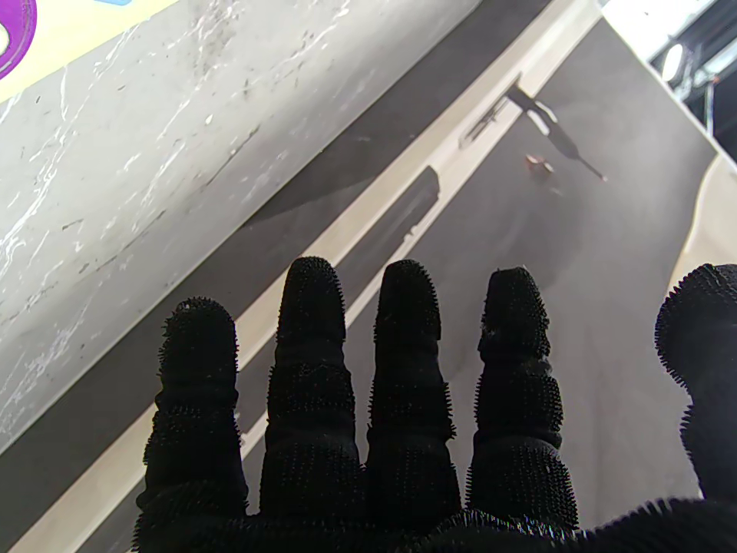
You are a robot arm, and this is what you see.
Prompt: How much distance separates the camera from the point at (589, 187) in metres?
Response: 0.760

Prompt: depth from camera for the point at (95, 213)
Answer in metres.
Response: 0.260

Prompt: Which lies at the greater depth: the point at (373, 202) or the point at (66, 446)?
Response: point at (373, 202)

